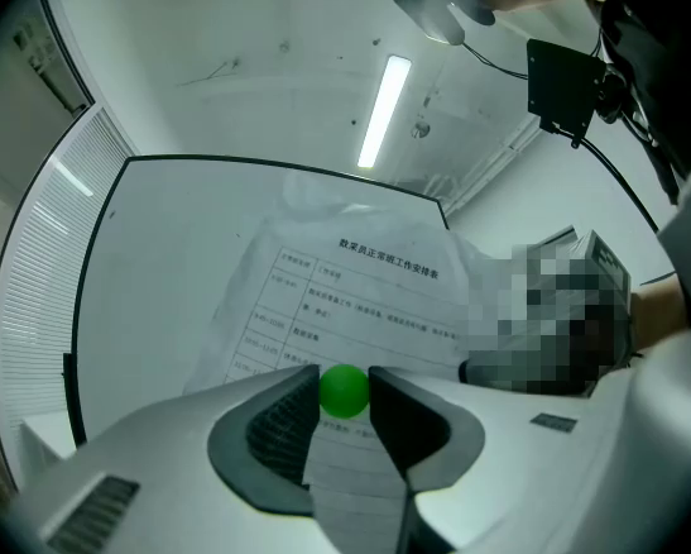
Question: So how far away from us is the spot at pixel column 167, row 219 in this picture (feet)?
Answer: 1.1

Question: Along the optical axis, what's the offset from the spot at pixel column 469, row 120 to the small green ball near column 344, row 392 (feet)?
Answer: -5.2

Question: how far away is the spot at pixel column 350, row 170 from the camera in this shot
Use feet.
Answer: 8.7

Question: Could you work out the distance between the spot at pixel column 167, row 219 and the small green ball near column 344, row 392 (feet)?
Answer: 1.7

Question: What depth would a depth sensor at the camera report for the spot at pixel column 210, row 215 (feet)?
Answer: 1.2

